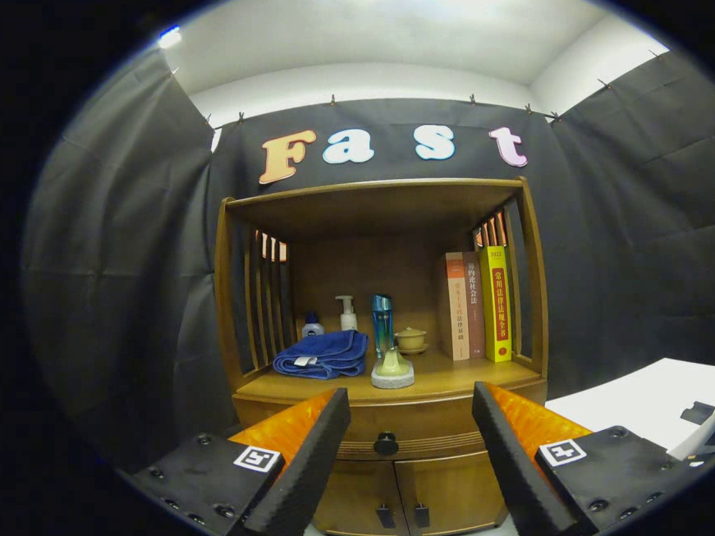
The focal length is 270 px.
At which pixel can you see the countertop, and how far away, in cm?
[446,381], 41.7 cm

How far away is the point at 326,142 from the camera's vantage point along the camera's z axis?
4.002 ft

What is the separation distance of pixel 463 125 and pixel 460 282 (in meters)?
1.122

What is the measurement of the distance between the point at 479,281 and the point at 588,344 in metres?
0.868

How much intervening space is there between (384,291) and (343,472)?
553mm

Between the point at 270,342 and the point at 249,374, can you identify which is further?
the point at 270,342

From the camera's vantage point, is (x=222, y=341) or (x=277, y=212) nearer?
(x=222, y=341)

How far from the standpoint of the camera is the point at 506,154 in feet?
3.537

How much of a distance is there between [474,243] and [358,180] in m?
0.656

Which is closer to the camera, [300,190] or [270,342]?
[300,190]

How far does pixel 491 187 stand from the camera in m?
0.431

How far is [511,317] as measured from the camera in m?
0.478

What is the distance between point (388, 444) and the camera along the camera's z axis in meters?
0.318

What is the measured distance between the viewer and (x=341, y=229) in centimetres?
70.6

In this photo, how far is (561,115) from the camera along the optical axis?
101.8 centimetres

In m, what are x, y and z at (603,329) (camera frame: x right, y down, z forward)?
(1.130, 0.317, 0.828)

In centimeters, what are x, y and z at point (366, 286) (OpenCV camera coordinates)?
(2.5, 5.9, 77.7)

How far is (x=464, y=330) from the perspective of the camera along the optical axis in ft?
1.806

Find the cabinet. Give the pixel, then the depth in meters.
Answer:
(388, 470), 0.325 meters
